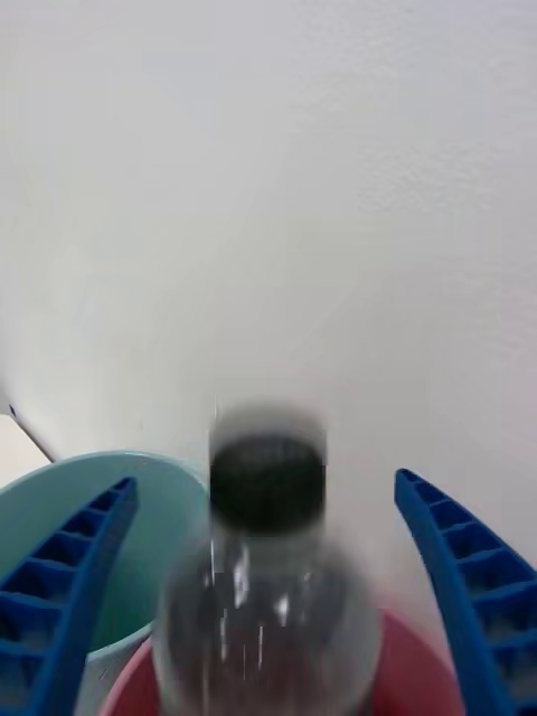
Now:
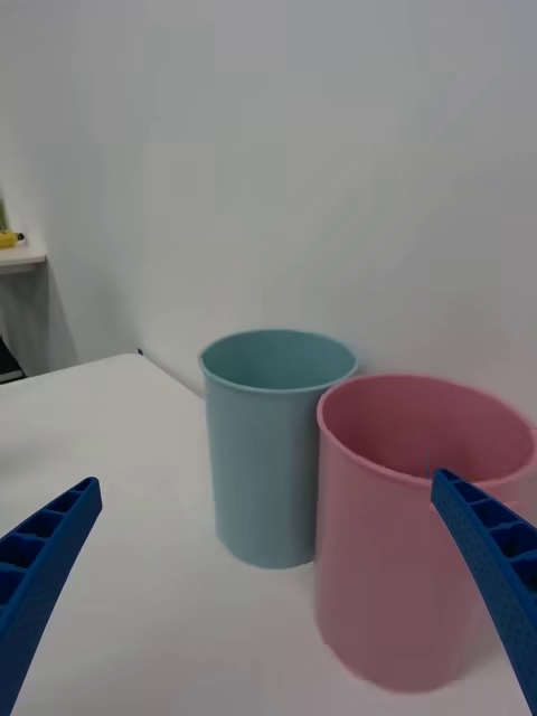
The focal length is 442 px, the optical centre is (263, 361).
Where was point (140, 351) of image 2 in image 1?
[12, 411]
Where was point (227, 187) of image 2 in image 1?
[63, 222]
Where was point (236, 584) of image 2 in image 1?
out of view
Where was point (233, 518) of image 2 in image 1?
out of view
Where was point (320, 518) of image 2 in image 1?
out of view
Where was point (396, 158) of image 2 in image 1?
[267, 206]
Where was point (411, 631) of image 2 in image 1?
out of view
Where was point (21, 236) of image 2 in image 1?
out of view
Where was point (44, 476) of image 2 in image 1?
out of view
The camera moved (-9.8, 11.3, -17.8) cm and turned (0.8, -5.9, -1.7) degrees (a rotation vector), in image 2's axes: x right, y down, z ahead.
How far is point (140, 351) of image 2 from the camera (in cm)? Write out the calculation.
Same point in image 1: (12, 411)
Lens distortion: small
Without the rotation = (12, 411) rotated by (-0.8, 5.9, 1.7) degrees = (67, 408)
Disparity in x = 67 - 140 = -73 px
Pixels from centre = 67 - 263 = -196 px
Depth = (focal length · move right - pixels from centre · move ahead) / disparity = (442 · (-9.8) - (-196) · (-17.8)) / (-73) = (-4331.6 - 3488.8) / (-73) = -7820.4 / (-73) = 107.1 cm
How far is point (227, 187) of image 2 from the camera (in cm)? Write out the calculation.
Same point in image 1: (63, 222)
Lens distortion: small
Without the rotation = (63, 222) rotated by (-0.8, 5.9, 1.7) degrees = (120, 229)
Disparity in x = 120 - 227 = -107 px
Pixels from centre = 120 - 263 = -143 px
Depth = (focal length · move right - pixels from centre · move ahead) / disparity = (442 · (-9.8) - (-143) · (-17.8)) / (-107) = (-4331.6 - 2545.4) / (-107) = -6877 / (-107) = 64.3 cm
